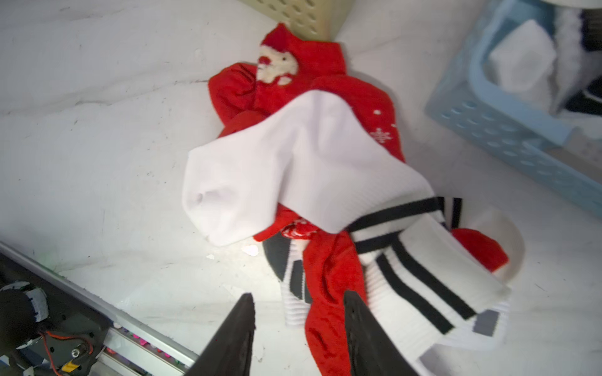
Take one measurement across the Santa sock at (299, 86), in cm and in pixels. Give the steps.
True span ~ 16.4 cm
Edge pixels: (216, 75), (390, 99)
Span in pixels = sqrt((390 - 216)**2 + (99 - 75)**2) = 176 px
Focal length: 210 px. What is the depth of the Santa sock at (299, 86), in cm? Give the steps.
Depth = focal length * true span / span in pixels = 210 * 16.4 / 176 = 19.6 cm
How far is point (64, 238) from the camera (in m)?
0.25
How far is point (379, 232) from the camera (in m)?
0.17
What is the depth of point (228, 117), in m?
0.20
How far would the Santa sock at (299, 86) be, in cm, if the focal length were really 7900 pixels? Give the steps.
Depth = focal length * true span / span in pixels = 7900 * 16.4 / 176 = 736.1 cm
